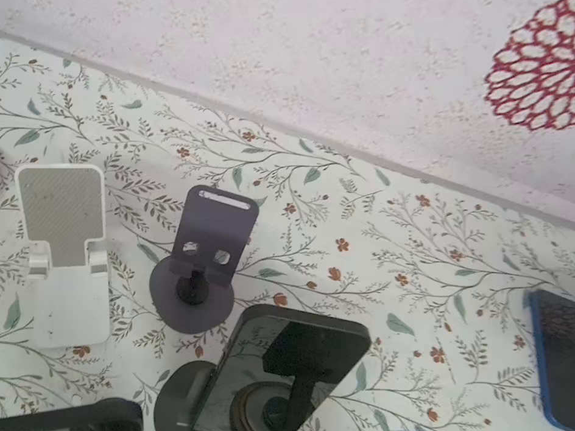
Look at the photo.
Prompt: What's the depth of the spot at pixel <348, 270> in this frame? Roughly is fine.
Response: 48 cm

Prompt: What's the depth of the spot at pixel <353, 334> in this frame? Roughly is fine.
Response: 23 cm

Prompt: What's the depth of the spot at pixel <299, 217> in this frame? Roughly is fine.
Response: 49 cm

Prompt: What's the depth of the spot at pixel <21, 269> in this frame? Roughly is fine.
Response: 34 cm

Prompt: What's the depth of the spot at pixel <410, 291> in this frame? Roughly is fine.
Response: 49 cm

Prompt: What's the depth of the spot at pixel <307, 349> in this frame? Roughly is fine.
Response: 24 cm

